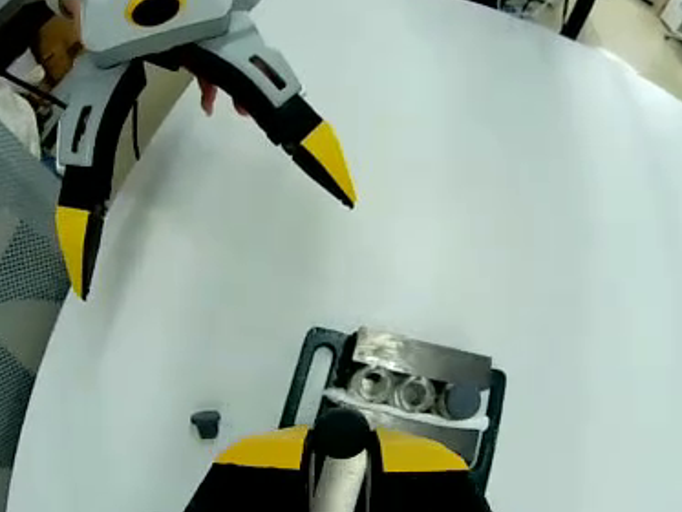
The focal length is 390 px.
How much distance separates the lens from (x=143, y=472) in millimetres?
199

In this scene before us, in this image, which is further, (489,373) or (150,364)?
(150,364)

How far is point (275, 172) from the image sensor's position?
0.990 ft

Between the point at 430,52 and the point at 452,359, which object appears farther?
the point at 430,52

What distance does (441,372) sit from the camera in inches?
7.90

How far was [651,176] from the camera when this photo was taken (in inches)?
13.74

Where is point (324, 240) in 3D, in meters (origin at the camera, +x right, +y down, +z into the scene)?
(-0.012, -0.011, 0.279)

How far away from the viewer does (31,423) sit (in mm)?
198

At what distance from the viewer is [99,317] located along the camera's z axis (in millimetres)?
239

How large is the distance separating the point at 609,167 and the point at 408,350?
328 millimetres

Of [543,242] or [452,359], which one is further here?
[543,242]

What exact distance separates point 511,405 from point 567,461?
70 mm

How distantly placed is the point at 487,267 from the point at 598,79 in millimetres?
392

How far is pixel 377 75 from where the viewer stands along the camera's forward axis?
36.4cm

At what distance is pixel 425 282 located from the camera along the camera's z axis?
0.889 ft

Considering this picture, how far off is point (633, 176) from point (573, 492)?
0.34m

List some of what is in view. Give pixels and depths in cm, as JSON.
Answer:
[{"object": "grey rubber stopper", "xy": [337, 441], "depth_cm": 11.8}]

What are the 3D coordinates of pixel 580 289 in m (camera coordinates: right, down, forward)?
(0.199, 0.029, 0.278)
